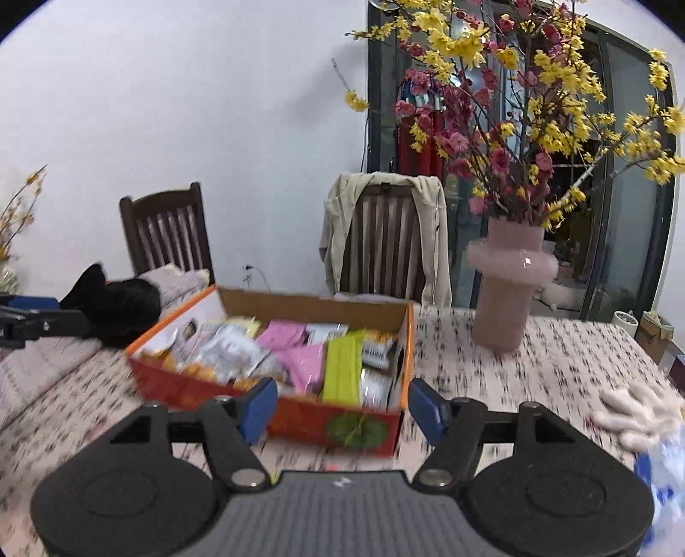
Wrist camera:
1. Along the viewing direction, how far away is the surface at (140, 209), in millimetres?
The depth is 848 mm.
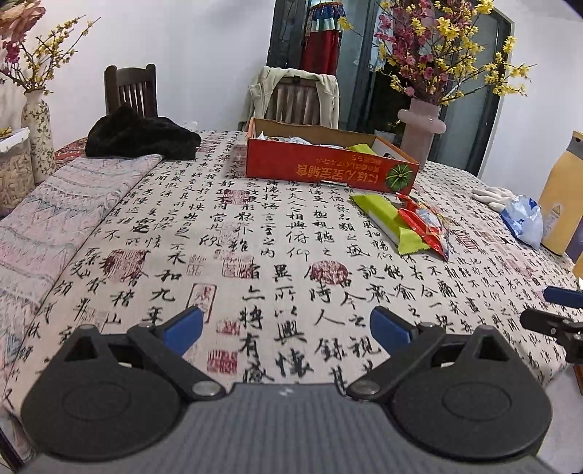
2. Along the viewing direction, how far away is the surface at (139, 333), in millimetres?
The depth is 83 mm.
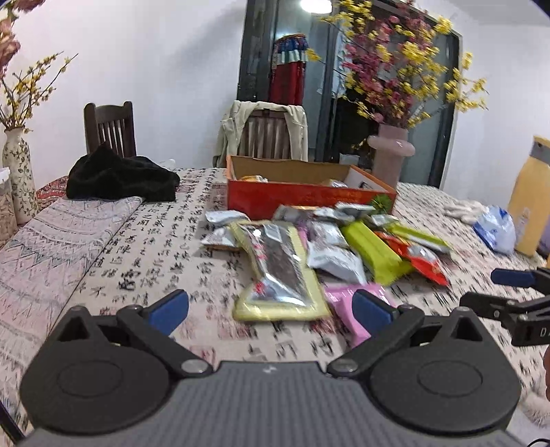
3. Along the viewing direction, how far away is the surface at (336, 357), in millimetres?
The depth is 204 mm.
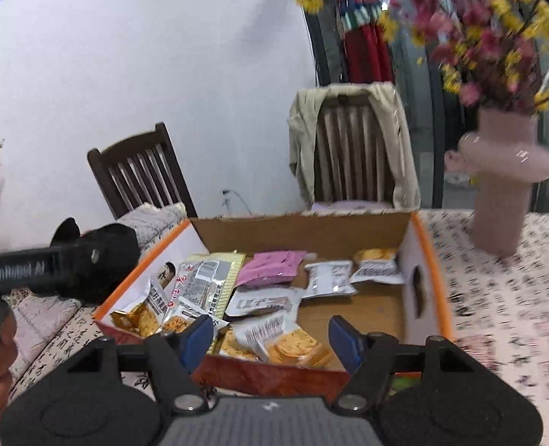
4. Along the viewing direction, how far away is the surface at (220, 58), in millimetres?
The depth is 1520 mm.
